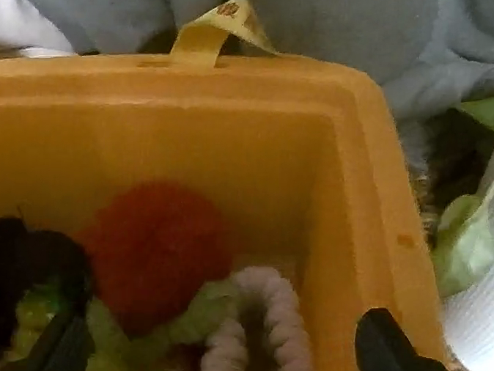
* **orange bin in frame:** True
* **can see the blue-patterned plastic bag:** False
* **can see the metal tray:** False
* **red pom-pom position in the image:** (155,247)
